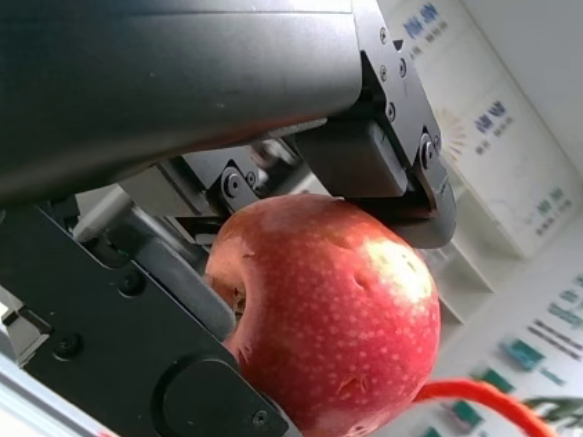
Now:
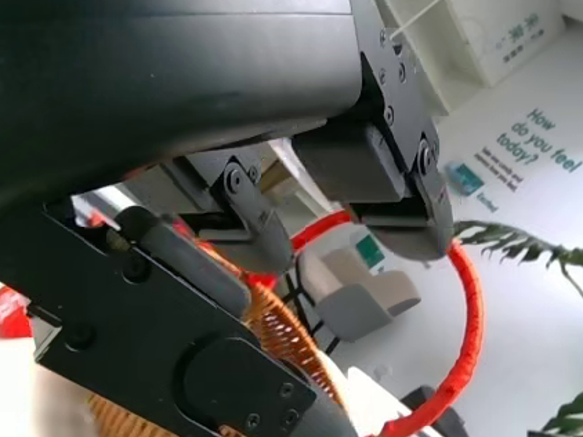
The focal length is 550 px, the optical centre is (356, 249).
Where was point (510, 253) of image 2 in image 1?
out of view
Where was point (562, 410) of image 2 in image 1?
out of view
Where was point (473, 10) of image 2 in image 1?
[497, 193]
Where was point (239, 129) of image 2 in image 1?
on the gripper
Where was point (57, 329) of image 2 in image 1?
on the gripper
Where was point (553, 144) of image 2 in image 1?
out of view
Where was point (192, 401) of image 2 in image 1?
on the gripper
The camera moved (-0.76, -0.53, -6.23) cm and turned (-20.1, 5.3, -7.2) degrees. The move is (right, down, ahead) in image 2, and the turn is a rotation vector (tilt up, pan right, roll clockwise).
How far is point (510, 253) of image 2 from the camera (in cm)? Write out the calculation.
Same point in image 1: out of view, so can't triangulate
Estimated depth ≈ 204.0 cm
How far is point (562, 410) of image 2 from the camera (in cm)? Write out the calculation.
Same point in image 1: out of view, so can't triangulate
Estimated depth ≈ 159.3 cm
